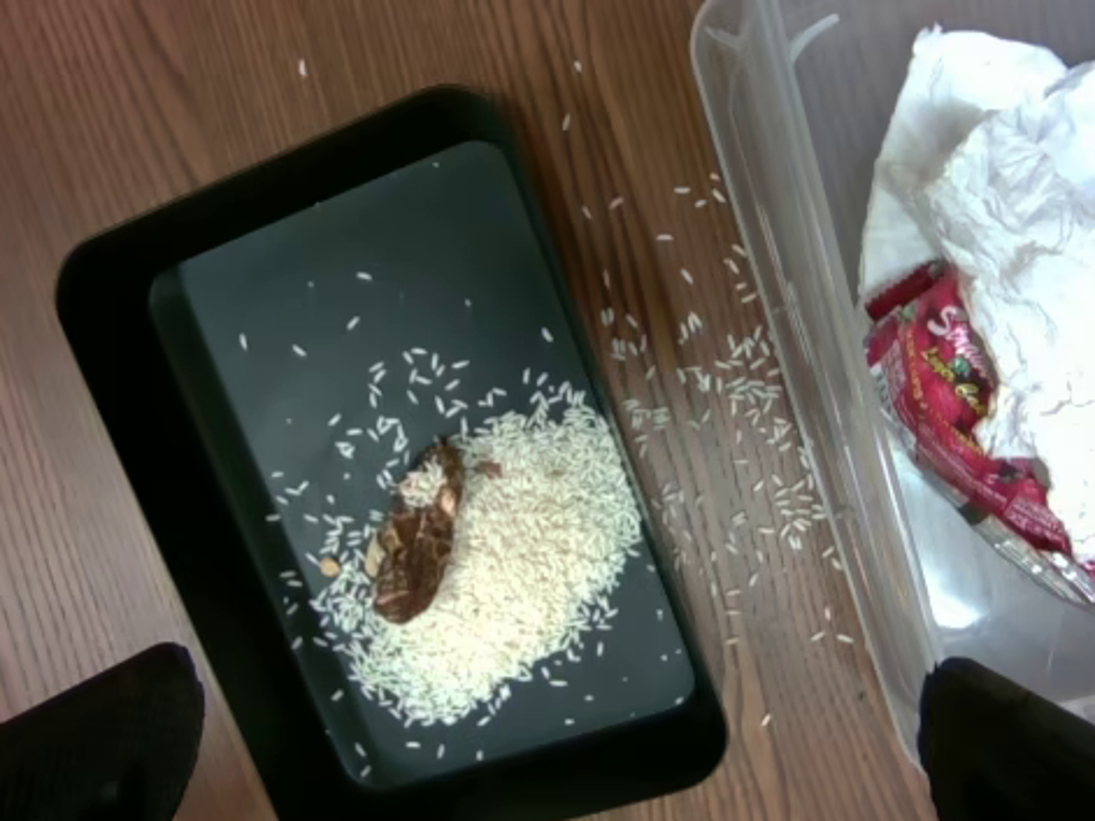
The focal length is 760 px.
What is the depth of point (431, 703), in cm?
33.2
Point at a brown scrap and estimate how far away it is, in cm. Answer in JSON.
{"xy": [419, 540], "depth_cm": 29.6}
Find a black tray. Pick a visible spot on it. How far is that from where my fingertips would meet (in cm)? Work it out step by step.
Where the fingertips would meet: at (559, 689), depth ~ 9.5 cm
Black tray: at (240, 305), depth ~ 31.3 cm
Ahead = object depth - fingertip depth = 31.3 - 9.5 = 21.8 cm
Right of the fingertips ~ -13.5 cm
Down from the fingertips ~ -8.2 cm
Distance = sqrt(ahead**2 + right**2 + down**2) = sqrt(21.8**2 + (-13.5)**2 + (-8.2)**2) = 26.9 cm
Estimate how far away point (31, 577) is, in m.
0.346
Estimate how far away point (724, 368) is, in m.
0.299
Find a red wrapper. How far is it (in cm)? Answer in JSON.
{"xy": [970, 419], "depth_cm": 27.2}
